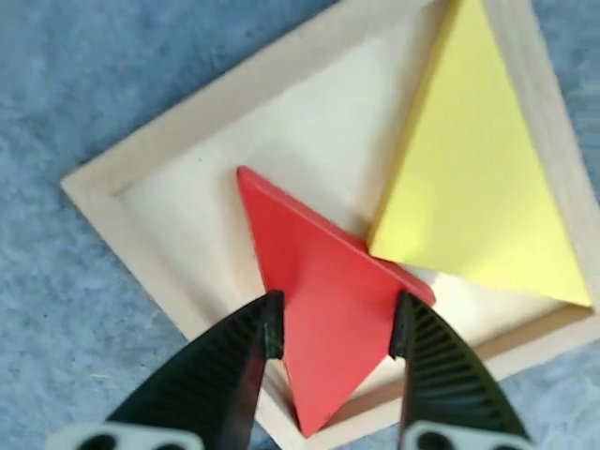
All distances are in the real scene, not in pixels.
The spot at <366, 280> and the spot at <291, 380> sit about 4.3 cm from each other.
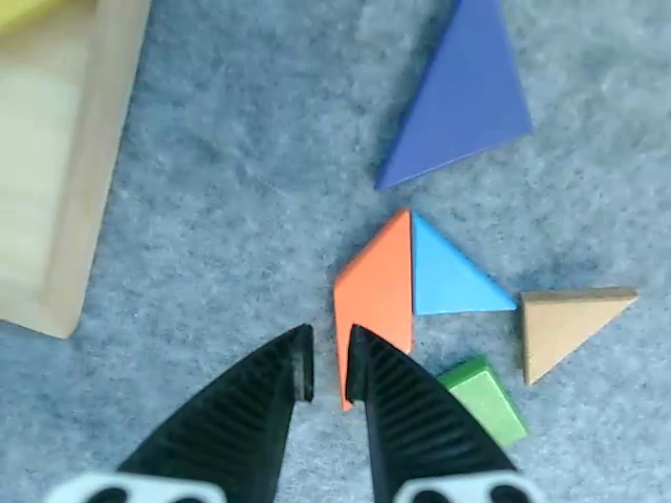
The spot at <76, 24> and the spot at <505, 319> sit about 16.1 cm from each other.
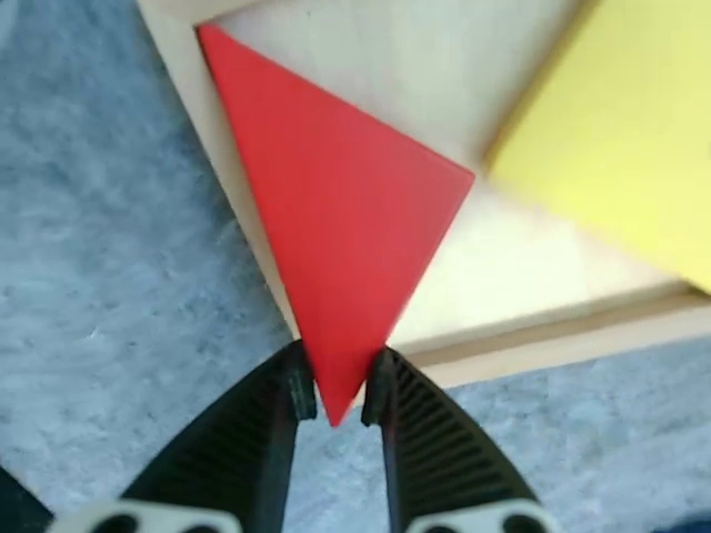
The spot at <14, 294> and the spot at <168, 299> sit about 4.6 cm from each other.
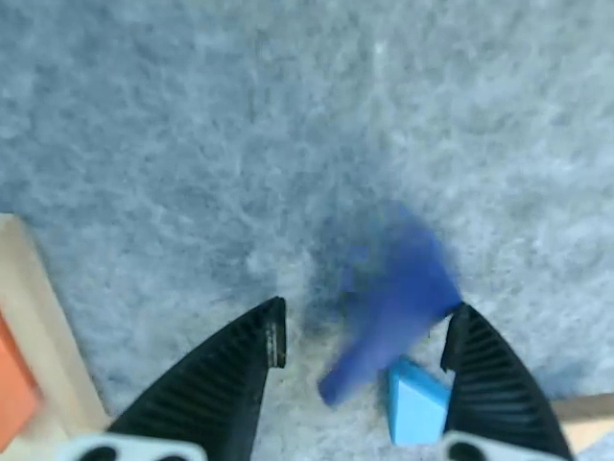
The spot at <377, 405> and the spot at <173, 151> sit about 10.2 cm from each other.
